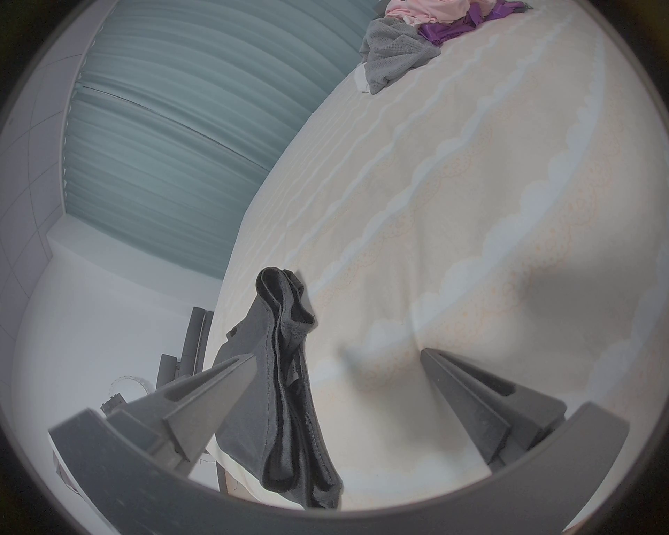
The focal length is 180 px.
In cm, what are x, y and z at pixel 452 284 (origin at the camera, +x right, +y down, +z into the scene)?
(5.8, 0.8, 7.8)

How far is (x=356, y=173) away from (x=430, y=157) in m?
0.091

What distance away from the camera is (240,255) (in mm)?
623

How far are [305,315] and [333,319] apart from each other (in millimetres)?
31

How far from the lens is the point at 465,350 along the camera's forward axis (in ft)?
0.206

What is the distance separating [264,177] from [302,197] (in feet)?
4.689

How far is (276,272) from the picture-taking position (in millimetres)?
183

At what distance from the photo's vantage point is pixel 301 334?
14.9cm

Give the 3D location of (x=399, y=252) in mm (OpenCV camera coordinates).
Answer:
(42, -10, 110)

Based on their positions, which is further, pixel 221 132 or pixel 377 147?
pixel 221 132

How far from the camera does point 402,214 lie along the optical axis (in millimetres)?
118

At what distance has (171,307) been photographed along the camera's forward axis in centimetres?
173.7

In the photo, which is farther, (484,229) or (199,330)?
(199,330)

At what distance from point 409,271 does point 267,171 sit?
1.658 m

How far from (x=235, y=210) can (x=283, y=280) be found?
1.780 metres

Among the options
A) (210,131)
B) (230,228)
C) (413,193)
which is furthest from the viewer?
(230,228)

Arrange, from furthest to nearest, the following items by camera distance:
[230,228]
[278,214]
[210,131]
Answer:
1. [230,228]
2. [210,131]
3. [278,214]

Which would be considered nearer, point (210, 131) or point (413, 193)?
point (413, 193)

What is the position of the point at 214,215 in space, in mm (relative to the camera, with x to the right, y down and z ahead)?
(-1205, -525, 1577)

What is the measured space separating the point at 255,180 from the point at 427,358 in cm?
175.1

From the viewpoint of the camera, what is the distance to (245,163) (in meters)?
1.302

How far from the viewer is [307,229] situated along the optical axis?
232 millimetres

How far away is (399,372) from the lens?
82 millimetres
